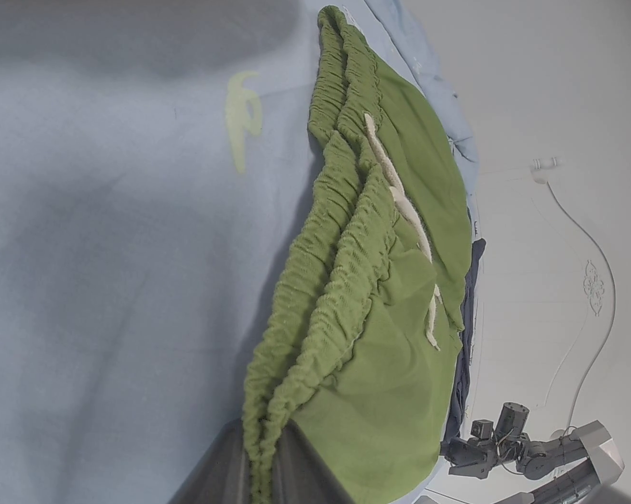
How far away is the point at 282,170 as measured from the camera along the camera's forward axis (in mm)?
122

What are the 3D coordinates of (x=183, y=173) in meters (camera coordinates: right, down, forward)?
(-0.045, -0.030, 0.079)

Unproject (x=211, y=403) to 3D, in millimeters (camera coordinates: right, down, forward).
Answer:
(-37, 56, 74)

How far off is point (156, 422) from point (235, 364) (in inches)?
1.46

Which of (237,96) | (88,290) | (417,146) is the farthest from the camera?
(417,146)

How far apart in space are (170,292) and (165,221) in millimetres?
24

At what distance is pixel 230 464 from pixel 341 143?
15.2 centimetres

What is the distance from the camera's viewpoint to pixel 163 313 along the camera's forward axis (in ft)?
0.22

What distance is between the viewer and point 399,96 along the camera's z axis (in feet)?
0.62

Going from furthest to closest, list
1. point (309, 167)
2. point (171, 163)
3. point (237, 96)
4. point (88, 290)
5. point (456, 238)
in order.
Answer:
point (456, 238) → point (309, 167) → point (237, 96) → point (171, 163) → point (88, 290)

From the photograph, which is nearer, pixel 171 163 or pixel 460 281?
pixel 171 163

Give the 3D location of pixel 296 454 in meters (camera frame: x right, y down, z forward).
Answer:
(-0.003, 0.063, 0.061)

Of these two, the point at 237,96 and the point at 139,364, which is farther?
the point at 237,96

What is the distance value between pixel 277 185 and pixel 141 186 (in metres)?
0.06

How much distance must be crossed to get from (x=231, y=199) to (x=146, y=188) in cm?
3.4

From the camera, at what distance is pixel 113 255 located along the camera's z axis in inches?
2.24

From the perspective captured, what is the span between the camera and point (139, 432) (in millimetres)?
51

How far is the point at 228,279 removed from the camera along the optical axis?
89 millimetres

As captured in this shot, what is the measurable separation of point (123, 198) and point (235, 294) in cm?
5.3

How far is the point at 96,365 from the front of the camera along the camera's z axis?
4.7 cm

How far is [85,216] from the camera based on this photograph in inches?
2.03

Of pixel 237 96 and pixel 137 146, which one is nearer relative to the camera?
pixel 137 146

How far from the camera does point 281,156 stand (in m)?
0.12
